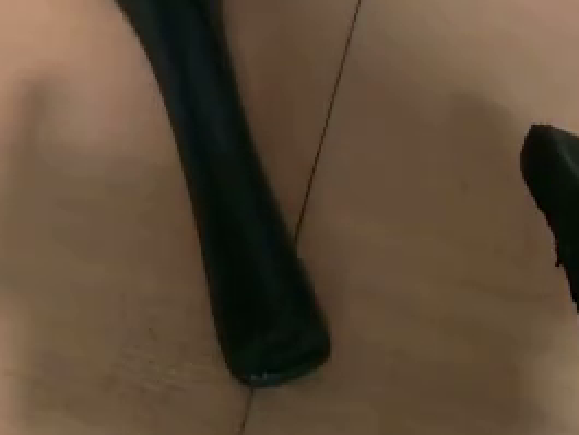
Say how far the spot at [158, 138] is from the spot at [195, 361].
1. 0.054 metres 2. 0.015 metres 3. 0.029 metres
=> 1.
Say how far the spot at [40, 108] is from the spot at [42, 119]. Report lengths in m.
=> 0.003 metres.
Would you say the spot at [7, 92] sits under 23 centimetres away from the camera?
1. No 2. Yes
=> 2.
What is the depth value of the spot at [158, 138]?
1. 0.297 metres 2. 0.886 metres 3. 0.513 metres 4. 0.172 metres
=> 4.
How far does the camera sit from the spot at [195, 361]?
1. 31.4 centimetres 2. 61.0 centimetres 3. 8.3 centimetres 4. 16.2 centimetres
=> 4.
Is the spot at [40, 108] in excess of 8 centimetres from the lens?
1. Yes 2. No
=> 1.
